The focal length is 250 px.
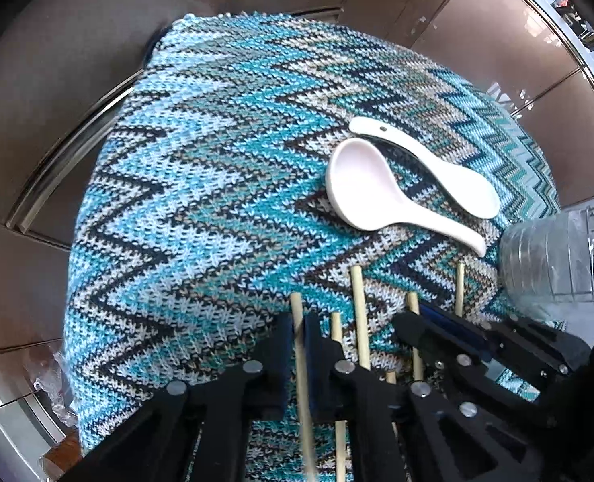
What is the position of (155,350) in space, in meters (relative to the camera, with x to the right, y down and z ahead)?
(-0.073, 0.055, 0.102)

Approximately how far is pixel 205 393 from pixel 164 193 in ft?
0.339

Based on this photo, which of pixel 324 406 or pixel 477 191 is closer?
pixel 324 406

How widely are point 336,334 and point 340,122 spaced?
0.131m

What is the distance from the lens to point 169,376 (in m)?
0.101

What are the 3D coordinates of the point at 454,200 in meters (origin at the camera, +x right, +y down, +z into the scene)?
(0.114, -0.031, 0.151)

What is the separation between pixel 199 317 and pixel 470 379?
12.7 centimetres

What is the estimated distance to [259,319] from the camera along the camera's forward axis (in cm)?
11.7

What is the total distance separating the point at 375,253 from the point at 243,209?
77mm

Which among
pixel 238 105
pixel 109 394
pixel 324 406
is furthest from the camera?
pixel 238 105

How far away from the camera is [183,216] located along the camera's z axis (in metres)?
0.119

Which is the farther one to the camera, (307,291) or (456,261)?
(456,261)

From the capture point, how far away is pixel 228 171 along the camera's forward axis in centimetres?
12.9

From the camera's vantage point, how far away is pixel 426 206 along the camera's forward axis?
0.493ft

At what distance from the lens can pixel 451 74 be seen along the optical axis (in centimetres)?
19.8

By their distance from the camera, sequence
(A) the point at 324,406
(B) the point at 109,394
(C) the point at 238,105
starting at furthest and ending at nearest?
1. (C) the point at 238,105
2. (B) the point at 109,394
3. (A) the point at 324,406

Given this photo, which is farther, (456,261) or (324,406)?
(456,261)

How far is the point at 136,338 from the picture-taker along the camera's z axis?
101mm

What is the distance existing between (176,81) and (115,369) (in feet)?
0.621

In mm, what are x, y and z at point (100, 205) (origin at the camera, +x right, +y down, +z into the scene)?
(-115, -23, 110)

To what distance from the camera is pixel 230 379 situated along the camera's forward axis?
0.215ft

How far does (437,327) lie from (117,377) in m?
0.176

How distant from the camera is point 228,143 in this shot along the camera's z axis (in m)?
0.132
